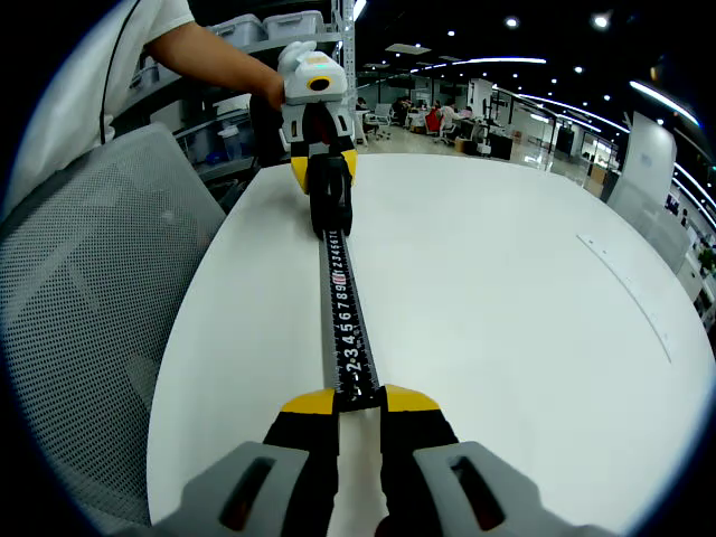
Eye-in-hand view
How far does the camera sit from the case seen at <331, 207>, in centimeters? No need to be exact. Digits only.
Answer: 24
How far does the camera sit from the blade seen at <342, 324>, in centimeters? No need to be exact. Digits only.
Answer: 16
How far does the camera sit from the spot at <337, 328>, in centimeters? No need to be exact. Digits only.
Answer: 16
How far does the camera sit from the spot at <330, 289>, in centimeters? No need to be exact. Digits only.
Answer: 19
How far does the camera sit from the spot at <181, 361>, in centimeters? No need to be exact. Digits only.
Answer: 14
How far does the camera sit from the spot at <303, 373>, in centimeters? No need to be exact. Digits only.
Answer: 15
